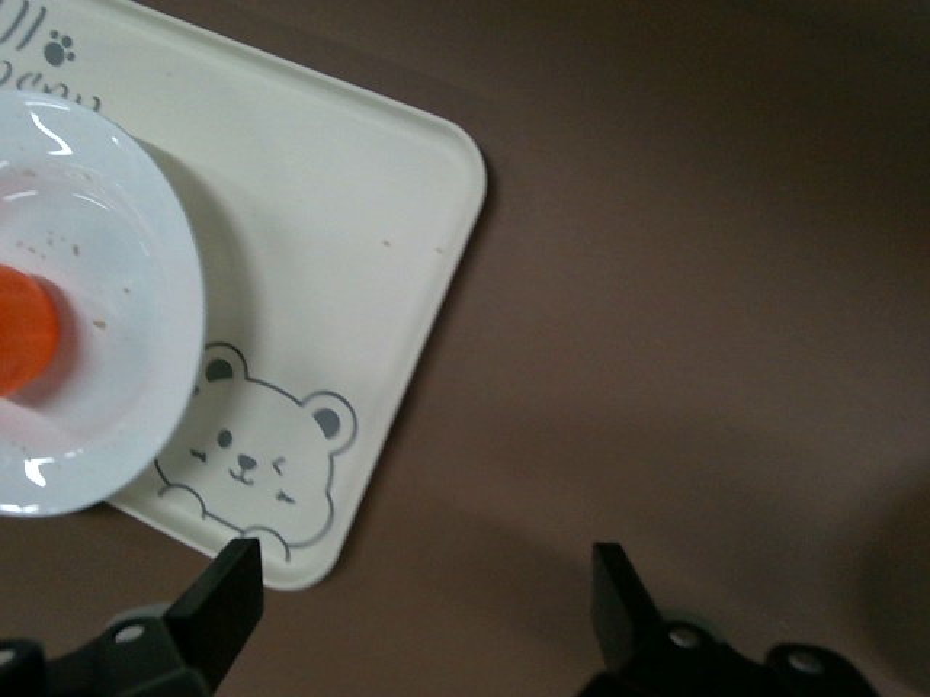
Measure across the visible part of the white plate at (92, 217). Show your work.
True size ~ 21.2 cm
Opposite edges: (102, 116), (102, 498)
Size in pixels = 498 - 116 = 382 px
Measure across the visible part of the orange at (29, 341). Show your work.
True size ~ 6.0 cm
Opposite edges: (29, 276), (29, 381)
Size in pixels = 381 - 276 = 105 px
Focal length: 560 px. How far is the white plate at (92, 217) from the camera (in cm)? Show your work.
Distance from the camera = focal length * true size / size in pixels = 560 * 21.2 / 382 = 31.1 cm
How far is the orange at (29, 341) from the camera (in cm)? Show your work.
Distance from the camera = focal length * true size / size in pixels = 560 * 6.0 / 105 = 32.0 cm
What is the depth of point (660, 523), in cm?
28.4
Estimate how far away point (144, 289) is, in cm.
31.9
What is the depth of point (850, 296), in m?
0.268
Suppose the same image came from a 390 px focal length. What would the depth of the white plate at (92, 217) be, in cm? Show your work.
Distance from the camera = focal length * true size / size in pixels = 390 * 21.2 / 382 = 21.6 cm
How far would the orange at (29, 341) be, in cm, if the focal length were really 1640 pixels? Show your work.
Distance from the camera = focal length * true size / size in pixels = 1640 * 6.0 / 105 = 93.7 cm
